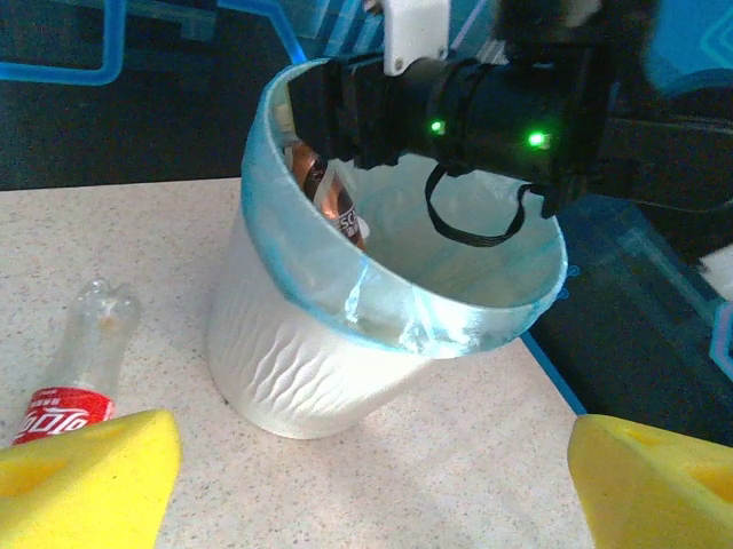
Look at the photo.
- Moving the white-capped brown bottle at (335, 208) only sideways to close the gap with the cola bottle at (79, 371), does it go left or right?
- Left.
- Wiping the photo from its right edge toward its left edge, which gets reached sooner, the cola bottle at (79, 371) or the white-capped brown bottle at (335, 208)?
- The white-capped brown bottle.
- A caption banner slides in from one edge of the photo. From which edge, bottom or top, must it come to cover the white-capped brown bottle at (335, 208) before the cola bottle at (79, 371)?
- Top.
